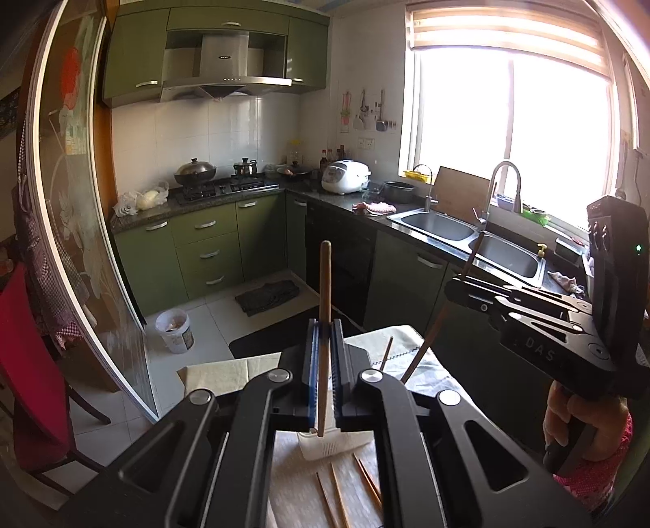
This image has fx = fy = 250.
**depth from camera for the white slotted holder @ (331, 445)
Measure in cm. A rough figure will do.**
31 cm

**how much deeper in the frame is the spot at pixel (449, 153) than the spot at pixel (166, 383)
Measure in cm. A rough figure will do.**
22 cm

**Need depth of the spot at pixel (351, 112) from the camera. Measure in cm. A rough figure will do.**
170 cm

**Depth of the sink @ (443, 226) from the viewer (cm)? A rough figure will do.**
127 cm

